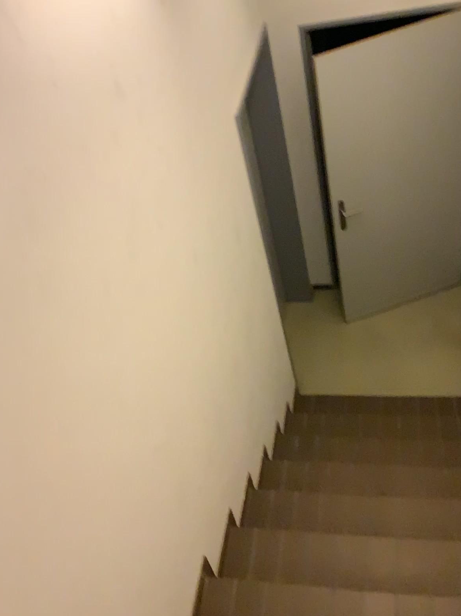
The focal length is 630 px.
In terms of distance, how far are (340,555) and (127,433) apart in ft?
3.97

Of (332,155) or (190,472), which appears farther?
(332,155)

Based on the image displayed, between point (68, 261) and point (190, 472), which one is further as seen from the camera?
point (190, 472)

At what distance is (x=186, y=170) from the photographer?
2.10 metres

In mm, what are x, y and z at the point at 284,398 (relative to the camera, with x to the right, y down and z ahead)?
(296, 492, 3429)

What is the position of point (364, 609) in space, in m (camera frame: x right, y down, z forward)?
(0.44, 0.99, 2.07)

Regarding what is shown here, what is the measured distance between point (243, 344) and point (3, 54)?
5.67 ft

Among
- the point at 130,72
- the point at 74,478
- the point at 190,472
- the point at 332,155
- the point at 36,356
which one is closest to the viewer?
the point at 36,356

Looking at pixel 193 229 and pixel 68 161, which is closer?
pixel 68 161

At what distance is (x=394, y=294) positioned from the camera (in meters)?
4.50

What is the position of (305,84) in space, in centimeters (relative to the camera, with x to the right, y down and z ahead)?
(45, -134, 373)

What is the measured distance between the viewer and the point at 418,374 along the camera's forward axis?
4191mm

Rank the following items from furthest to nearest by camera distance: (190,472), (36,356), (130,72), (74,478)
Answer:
(190,472) > (130,72) > (74,478) > (36,356)

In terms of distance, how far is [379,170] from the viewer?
12.4 feet

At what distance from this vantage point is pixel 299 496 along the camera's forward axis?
9.30 ft

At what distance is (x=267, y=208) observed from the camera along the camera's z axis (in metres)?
4.19

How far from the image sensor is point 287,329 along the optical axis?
466cm

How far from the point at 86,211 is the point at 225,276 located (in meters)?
1.09

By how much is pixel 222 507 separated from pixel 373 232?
231cm

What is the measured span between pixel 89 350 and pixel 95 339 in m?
0.04

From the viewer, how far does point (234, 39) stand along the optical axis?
9.10 feet

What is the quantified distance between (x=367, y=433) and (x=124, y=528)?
2176mm

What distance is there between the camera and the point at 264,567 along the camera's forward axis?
2.34 metres
